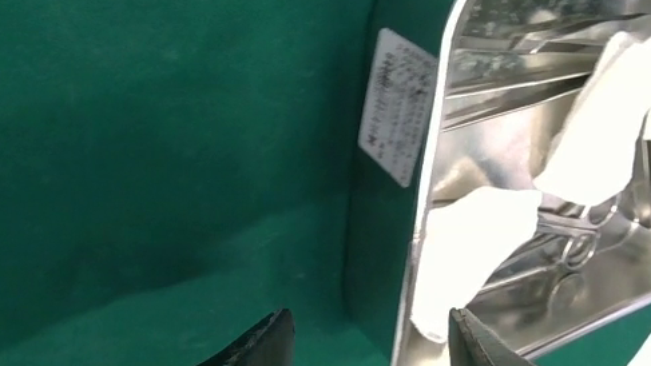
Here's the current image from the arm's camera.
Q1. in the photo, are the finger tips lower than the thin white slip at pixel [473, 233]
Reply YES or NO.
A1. YES

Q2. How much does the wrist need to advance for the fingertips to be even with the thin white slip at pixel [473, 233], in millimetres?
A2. 62 millimetres

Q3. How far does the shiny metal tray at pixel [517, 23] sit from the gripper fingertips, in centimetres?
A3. 12.5 centimetres

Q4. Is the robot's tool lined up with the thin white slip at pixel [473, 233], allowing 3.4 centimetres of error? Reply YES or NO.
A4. NO

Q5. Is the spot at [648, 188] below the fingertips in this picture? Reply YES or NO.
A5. NO

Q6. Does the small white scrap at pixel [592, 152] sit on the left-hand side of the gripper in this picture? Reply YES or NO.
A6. NO

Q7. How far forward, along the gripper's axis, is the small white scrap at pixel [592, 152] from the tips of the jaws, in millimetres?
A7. 96 millimetres

